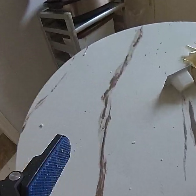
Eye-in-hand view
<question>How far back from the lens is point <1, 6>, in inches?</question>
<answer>Close to 32.6 inches.</answer>
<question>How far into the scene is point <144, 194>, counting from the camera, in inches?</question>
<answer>The camera is 7.1 inches from point <144, 194>.</answer>
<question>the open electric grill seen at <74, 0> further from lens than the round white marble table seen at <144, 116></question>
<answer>Yes.</answer>
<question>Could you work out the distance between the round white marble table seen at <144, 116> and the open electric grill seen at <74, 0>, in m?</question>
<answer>Somewhere around 0.851 metres.</answer>
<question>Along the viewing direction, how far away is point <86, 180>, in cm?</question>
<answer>The camera is 21.0 centimetres from point <86, 180>.</answer>
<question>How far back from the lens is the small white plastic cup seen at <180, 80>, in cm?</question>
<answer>Close to 26.3 centimetres.</answer>
